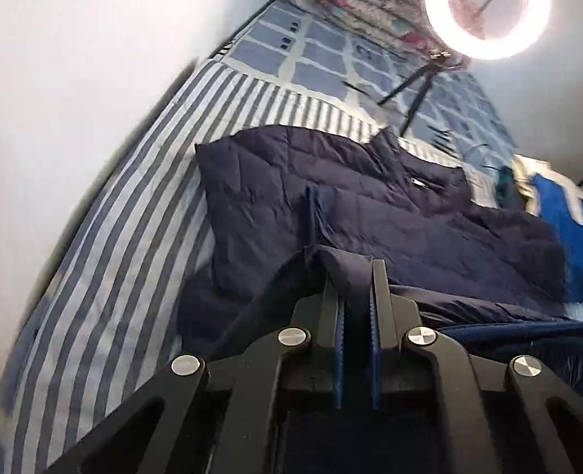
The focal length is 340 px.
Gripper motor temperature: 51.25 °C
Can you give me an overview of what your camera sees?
A dark navy piece of fabric, possibly a garment, is spread over a striped surface, and part of it is raised near my gripper. A pale wall or panel is on the left. A bright ring-shaped light on a dark stand is at the upper right, with patterned fabric behind it.

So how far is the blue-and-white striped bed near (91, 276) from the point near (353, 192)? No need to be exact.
roughly 335 millimeters

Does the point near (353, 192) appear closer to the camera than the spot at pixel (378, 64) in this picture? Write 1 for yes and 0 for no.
1

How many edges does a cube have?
12 edges

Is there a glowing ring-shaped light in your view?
Yes, near the top right.

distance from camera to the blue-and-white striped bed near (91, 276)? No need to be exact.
roughly 294 millimeters

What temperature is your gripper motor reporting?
My gripper motor is reporting 51.25 °C.

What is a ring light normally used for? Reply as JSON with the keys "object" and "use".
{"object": "ring light", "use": "giving even lighting for photos or video"}

